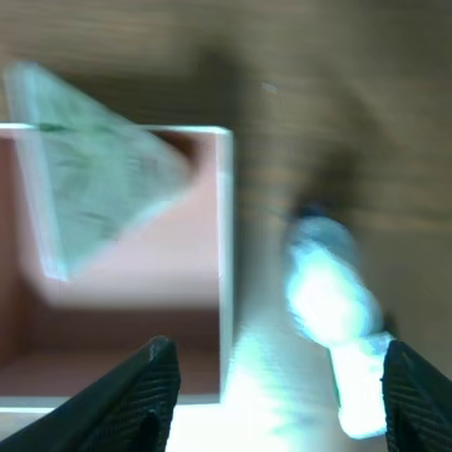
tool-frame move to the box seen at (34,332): Left 21.7 cm, down 16.7 cm and forward 21.6 cm
